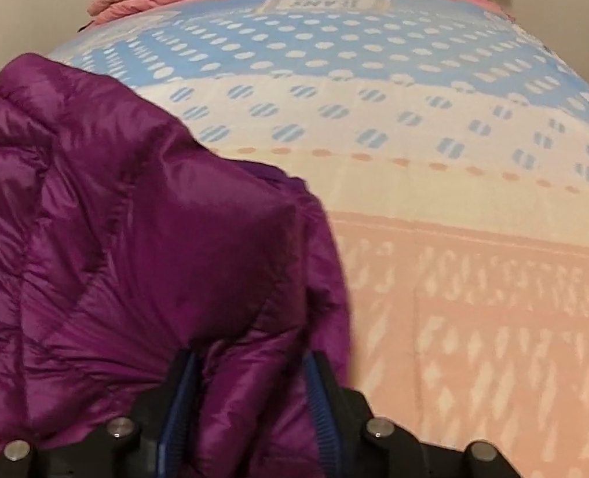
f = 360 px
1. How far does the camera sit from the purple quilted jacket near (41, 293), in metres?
around 0.110 m
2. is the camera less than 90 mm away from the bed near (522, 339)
nope
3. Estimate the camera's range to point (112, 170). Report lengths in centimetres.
around 11.7 cm
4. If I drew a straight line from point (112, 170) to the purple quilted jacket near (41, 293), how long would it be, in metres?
around 0.056 m
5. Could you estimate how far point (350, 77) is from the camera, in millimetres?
around 379 mm
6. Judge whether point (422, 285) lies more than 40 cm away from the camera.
nope
